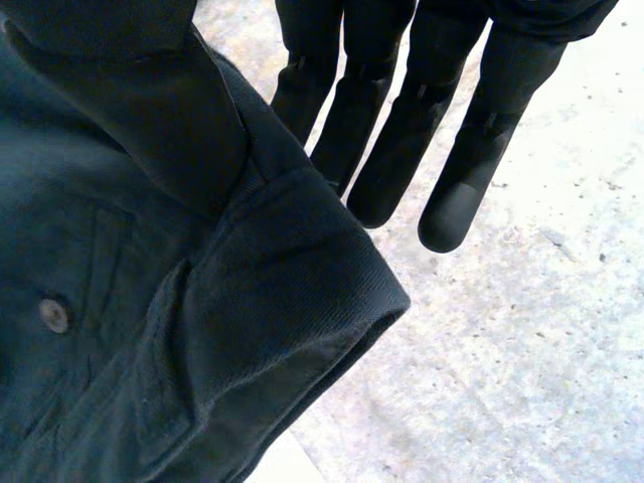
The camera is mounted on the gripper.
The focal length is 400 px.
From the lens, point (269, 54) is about 32.5 inches away.
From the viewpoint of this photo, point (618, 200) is 24.2 inches away.
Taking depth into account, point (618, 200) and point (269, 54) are 27.2 inches apart.
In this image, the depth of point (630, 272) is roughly 23.6 inches.
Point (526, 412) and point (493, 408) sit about 1.9 inches from each other.
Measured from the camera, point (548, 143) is 25.8 inches away.
